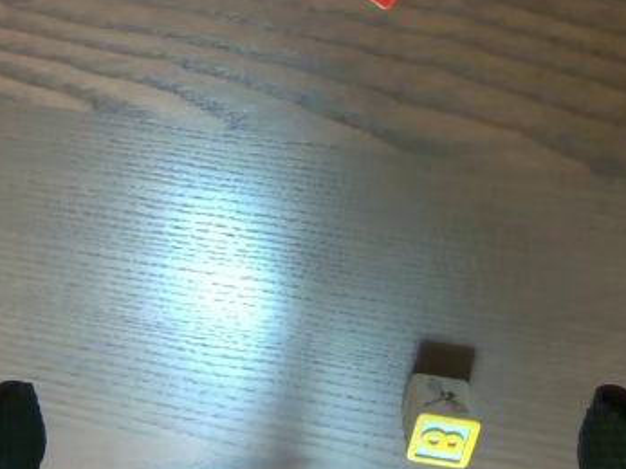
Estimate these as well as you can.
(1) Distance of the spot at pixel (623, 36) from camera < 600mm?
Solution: yes
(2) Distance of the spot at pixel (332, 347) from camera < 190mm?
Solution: no
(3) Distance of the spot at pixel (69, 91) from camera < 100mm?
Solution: no
